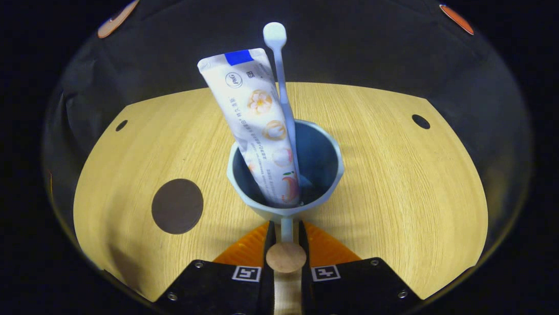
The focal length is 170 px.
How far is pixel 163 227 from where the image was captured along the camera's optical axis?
0.161 m

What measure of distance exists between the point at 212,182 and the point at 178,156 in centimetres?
8.9

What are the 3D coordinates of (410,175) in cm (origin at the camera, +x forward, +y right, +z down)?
(19.3, 20.2, 3.4)

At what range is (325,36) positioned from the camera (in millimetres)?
228

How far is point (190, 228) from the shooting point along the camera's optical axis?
0.541 ft

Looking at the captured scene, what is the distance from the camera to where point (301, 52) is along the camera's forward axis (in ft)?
0.898

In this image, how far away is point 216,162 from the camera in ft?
0.731

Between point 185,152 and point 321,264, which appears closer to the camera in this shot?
point 321,264

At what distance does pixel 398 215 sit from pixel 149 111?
0.599 metres

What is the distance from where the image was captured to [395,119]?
0.269 metres

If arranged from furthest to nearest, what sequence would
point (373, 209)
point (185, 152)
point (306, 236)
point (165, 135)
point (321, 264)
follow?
point (165, 135)
point (185, 152)
point (373, 209)
point (306, 236)
point (321, 264)

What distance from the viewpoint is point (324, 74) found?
1.077 ft

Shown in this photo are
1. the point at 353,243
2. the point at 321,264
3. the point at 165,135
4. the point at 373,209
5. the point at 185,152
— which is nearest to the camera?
the point at 321,264

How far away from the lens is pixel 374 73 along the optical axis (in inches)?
11.68

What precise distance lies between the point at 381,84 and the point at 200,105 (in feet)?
1.461

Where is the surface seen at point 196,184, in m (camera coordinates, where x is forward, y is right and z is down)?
(0.202, -0.113, 0.043)

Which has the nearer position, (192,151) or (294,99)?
(192,151)

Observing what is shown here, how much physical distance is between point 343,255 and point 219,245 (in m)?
0.138

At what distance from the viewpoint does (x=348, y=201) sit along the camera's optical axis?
182mm

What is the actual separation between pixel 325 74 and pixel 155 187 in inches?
16.78

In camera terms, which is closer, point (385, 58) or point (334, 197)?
point (334, 197)

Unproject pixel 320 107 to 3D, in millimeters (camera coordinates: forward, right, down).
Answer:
(289, 76, -105)

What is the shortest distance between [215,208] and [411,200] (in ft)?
0.876
